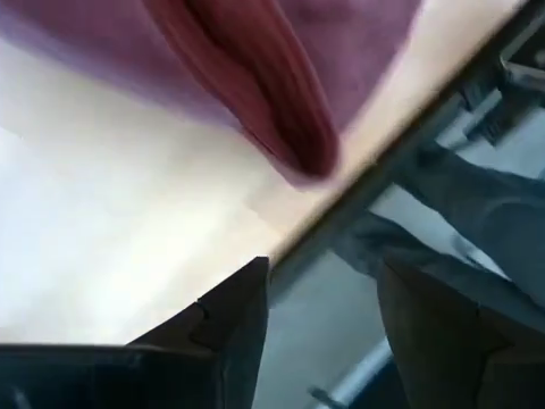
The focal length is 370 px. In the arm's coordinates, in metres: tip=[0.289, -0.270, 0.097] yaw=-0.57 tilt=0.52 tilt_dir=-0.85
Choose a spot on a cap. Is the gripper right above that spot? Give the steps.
Cap: pixel (276, 68)
Going straight down, the gripper lands at: (199, 160)
Error right in the image ≈ 0.019 m
Error up in the image ≈ 0.049 m
Image right, in the arm's axes = (cos(yaw), sin(yaw)) = (cos(-0.57), sin(-0.57)) = (0.842, -0.540)
Image up, in the arm's axes = (-sin(yaw), cos(yaw)) = (0.540, 0.842)
Move = error right * image right + error up * image up = 0.019 * (0.842, -0.540) + 0.049 * (0.540, 0.842) = (0.042, 0.031) m
New position = tip + move = (0.289, -0.270) + (0.042, 0.031) = (0.331, -0.239) m
Length of the move = sqrt(0.042^2 + 0.031^2) = 0.052 m
Lined up (within 0.02 m)? 0.052 >= 0.02, so no
